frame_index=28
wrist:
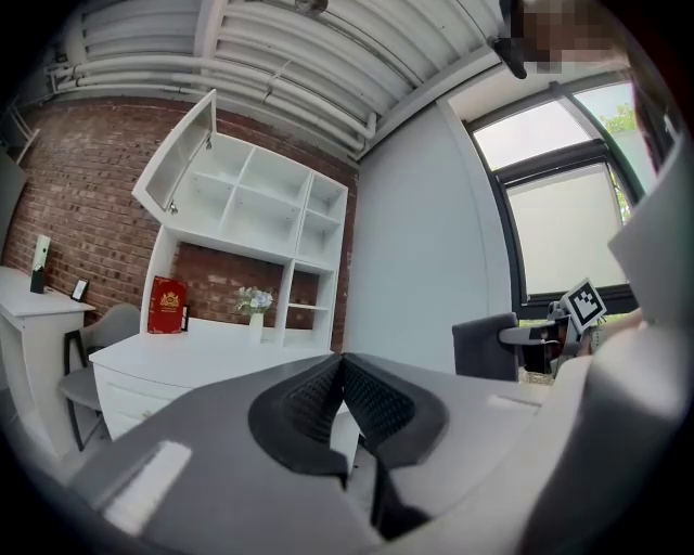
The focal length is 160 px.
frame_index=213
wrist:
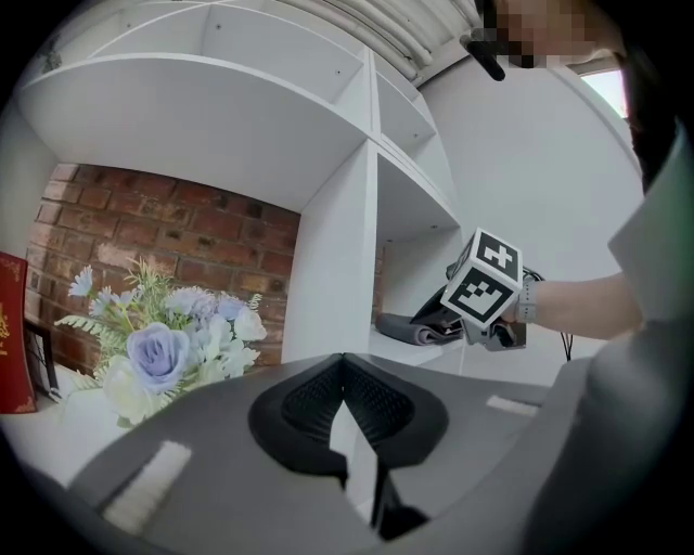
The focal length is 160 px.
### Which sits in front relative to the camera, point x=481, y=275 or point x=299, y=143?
point x=481, y=275

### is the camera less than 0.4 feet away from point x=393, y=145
nope

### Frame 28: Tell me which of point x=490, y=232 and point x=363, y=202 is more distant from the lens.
point x=363, y=202

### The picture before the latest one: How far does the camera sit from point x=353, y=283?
about 4.7 feet

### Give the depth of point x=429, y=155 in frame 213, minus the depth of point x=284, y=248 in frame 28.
-2.3 feet

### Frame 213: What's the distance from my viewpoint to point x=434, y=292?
about 1.1 feet

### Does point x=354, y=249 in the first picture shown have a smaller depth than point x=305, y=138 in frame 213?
nope

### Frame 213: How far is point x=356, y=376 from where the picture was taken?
about 0.3 feet

